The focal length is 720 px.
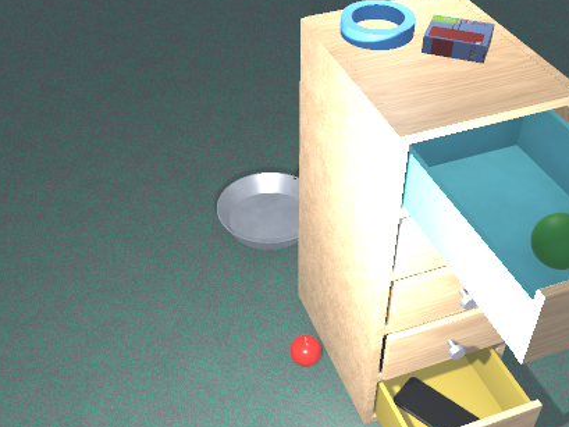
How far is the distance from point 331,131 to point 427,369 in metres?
0.530

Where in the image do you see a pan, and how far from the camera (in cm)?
(262,210), 168.6 cm

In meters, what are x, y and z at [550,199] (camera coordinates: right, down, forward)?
(0.348, -0.019, 0.953)

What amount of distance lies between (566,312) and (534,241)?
0.439 feet

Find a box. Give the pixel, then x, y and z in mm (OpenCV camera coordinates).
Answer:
(458,38), at (235, -237, 975)

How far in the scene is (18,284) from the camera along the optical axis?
1526 millimetres

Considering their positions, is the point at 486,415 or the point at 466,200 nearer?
the point at 466,200

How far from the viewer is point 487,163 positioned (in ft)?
3.312

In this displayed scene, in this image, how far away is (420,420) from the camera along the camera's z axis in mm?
1262

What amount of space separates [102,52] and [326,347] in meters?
1.312

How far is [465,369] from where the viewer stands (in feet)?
4.414

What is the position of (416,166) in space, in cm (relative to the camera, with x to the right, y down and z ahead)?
(16.2, -5.8, 88.4)

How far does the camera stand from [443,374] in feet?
4.385

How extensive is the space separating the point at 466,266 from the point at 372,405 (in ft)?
1.640

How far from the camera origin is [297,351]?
1.339 m

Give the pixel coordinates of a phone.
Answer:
(431, 406)

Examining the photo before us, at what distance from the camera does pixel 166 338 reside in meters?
1.419

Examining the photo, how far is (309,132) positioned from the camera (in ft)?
3.839
